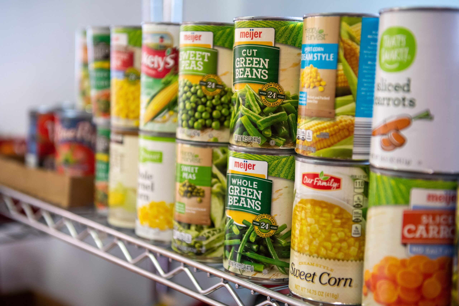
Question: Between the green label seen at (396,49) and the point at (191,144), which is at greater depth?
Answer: The point at (191,144)

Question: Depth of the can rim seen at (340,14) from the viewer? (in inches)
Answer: 22.0 in

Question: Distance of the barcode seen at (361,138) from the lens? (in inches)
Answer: 22.2 in

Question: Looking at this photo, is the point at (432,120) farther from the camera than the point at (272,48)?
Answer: No

